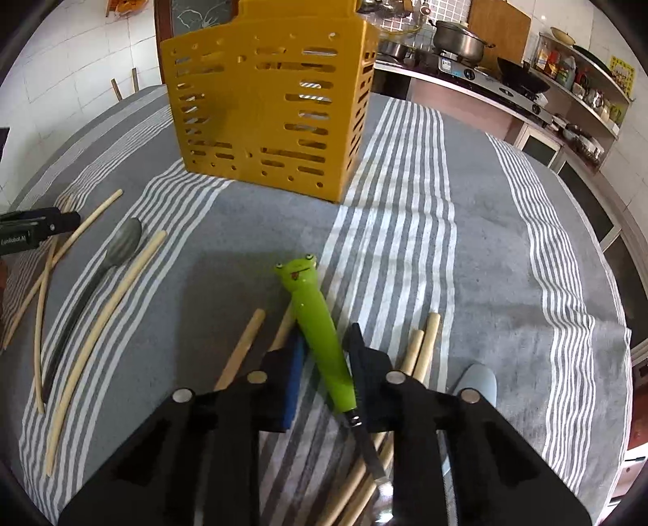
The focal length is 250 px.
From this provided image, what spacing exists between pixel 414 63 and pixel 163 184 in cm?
123.3

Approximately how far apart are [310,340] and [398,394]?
0.05m

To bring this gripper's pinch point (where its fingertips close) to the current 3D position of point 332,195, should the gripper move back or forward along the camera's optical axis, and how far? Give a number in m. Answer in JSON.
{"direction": "forward", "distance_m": 0.046}

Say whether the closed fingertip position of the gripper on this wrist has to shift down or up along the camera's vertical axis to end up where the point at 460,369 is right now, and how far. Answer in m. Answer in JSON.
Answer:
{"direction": "down", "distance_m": 0.021}

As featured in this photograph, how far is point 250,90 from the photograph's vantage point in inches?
4.95

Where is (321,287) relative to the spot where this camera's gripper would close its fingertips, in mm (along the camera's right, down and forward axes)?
(-3, -25, 11)

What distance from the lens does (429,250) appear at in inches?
6.31

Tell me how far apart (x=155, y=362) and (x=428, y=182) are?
0.25 meters

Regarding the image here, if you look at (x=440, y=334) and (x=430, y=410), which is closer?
(x=430, y=410)

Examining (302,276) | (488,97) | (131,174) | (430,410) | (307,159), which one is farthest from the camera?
(488,97)

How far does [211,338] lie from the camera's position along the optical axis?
0.12 meters

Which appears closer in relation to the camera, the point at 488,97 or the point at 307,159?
the point at 307,159

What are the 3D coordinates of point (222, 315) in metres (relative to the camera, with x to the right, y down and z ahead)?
(-0.055, 0.027, 0.126)

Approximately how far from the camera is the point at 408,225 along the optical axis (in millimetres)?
172

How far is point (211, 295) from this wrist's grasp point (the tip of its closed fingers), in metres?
0.07

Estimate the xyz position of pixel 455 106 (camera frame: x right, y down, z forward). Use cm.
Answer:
(54.1, -66.0, 76.7)

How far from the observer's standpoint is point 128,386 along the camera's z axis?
0.308 feet

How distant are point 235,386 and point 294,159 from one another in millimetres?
145

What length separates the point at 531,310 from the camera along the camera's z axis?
0.14 meters

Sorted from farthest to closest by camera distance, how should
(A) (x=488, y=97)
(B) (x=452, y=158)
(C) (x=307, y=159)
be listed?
(A) (x=488, y=97)
(B) (x=452, y=158)
(C) (x=307, y=159)

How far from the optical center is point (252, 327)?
0.12 meters

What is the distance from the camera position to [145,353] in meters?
0.11

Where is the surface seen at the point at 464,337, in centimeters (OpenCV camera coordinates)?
(8.2, 4.2, 12.6)

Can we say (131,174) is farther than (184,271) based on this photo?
Yes

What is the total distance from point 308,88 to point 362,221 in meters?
0.10

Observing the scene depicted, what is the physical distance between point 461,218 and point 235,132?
19.0 centimetres

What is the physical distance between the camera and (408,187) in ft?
0.65
